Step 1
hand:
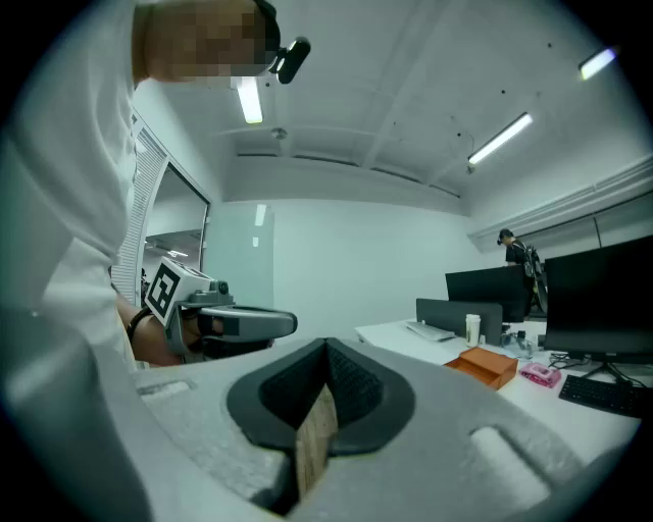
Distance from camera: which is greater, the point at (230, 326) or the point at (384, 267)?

The point at (384, 267).

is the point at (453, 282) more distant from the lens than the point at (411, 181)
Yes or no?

No.

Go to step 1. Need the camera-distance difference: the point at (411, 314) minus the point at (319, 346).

207 cm.

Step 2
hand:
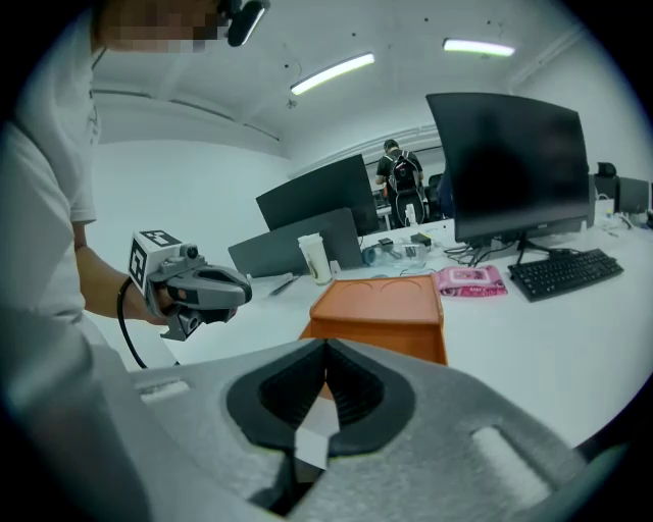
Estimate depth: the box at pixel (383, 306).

28 cm.

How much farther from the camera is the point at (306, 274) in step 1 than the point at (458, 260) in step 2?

165 cm.

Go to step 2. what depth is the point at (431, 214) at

213 cm.

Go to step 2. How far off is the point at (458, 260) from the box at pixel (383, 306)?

39 cm.

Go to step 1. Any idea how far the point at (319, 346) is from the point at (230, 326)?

11 cm.

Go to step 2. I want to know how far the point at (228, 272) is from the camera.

21 cm.

